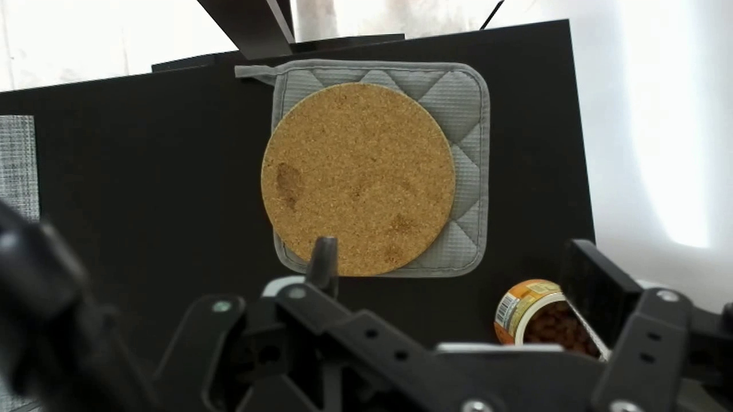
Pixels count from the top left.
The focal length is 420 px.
Q1. How far is the spot at (141, 345) to the spot at (211, 69)? Report lengths in inches.
A1. 11.0 inches.

Q2. Report the depth value at the open can. Report lengths in inches. It may not be in the frame, in which case answer n/a.
A2. 14.0 inches.

Q3. Work out how far the spot at (681, 200) is from the camera's viewpoint. Report lengths in inches.
A3. 17.9 inches.

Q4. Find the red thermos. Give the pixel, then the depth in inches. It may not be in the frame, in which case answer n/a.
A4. n/a

